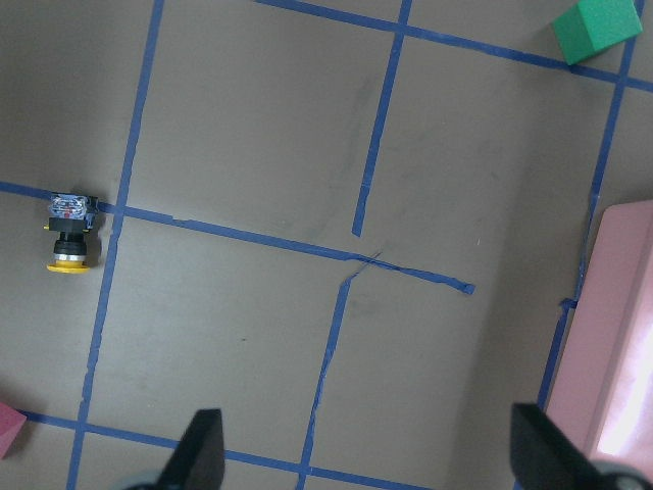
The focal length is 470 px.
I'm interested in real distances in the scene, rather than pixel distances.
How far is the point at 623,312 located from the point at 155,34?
516mm

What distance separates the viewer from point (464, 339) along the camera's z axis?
0.51 meters

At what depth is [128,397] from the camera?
503 millimetres

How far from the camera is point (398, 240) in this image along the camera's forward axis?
1.624 feet

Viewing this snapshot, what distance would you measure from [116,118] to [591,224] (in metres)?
0.50

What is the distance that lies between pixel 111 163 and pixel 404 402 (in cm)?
39.6

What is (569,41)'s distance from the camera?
46.5cm

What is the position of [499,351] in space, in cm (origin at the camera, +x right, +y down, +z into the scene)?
(18.4, 11.2, 50.7)

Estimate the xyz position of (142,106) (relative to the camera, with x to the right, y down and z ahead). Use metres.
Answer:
(-0.188, -0.142, 0.480)

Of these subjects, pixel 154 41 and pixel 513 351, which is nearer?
pixel 154 41

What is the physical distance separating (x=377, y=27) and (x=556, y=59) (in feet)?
0.61

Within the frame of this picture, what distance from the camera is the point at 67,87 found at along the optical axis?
1.565 ft

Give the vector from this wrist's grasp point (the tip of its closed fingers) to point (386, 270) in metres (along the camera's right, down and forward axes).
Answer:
(0.049, -0.033, 0.337)

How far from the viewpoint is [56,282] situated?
1.619 feet

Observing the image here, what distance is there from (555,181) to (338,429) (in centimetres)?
34.9

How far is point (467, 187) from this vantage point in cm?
49.2

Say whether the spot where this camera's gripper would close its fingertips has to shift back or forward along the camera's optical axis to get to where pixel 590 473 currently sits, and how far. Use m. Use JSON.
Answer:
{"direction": "back", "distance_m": 0.051}

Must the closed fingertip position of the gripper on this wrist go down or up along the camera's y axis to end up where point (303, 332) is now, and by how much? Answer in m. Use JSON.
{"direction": "down", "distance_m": 0.033}

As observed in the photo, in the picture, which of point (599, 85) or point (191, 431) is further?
point (599, 85)

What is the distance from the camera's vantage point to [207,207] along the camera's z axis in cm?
48.9

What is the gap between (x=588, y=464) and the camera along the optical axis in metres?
0.11

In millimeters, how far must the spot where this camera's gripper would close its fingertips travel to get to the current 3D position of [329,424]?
374

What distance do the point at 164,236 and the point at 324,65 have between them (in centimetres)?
23.9

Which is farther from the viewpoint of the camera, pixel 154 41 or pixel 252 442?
pixel 252 442

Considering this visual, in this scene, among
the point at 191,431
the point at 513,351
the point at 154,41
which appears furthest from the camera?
the point at 513,351

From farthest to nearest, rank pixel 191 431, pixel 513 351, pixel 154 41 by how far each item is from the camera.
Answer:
pixel 513 351, pixel 154 41, pixel 191 431

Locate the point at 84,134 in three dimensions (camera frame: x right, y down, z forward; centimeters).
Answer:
(-24.8, -11.4, 48.1)
